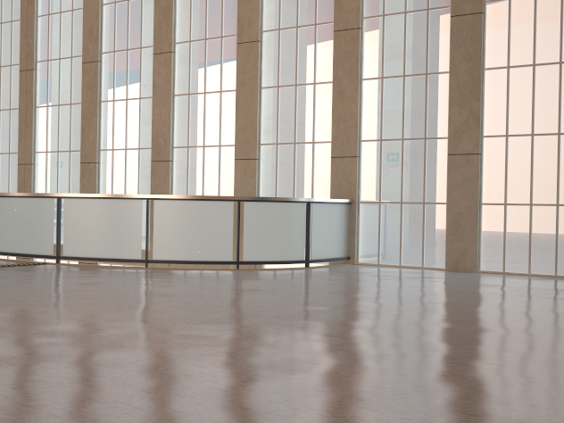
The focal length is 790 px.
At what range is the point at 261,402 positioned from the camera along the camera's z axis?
6.22 metres

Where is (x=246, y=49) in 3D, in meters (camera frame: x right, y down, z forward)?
(-1.06, -4.85, 23.64)

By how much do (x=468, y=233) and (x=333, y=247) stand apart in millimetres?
3439

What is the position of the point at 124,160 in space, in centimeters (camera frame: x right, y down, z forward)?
(-532, -173, 2636)

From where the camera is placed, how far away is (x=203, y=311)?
11.3 m

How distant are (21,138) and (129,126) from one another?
5.29 metres

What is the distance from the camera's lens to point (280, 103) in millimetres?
23193

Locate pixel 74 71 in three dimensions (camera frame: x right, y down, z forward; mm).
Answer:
(-7381, -4974, 27617)

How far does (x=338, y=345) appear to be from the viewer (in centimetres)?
889

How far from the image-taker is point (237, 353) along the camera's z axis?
8.21 metres

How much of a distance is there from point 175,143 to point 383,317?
15.2 metres

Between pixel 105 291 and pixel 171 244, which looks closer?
pixel 105 291

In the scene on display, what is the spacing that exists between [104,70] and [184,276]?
12400mm

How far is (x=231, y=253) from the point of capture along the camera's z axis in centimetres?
1889

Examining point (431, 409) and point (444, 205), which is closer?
point (431, 409)

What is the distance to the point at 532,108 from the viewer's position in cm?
1950

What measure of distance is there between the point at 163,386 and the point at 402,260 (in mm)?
15192

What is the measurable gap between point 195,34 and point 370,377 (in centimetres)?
1923

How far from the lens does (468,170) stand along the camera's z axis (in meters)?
20.2

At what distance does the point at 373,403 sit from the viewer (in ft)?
20.7

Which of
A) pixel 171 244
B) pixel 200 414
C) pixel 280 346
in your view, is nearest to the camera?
pixel 200 414

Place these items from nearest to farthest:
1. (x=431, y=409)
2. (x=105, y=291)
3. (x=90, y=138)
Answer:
(x=431, y=409) < (x=105, y=291) < (x=90, y=138)

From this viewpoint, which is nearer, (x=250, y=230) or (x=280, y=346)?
(x=280, y=346)
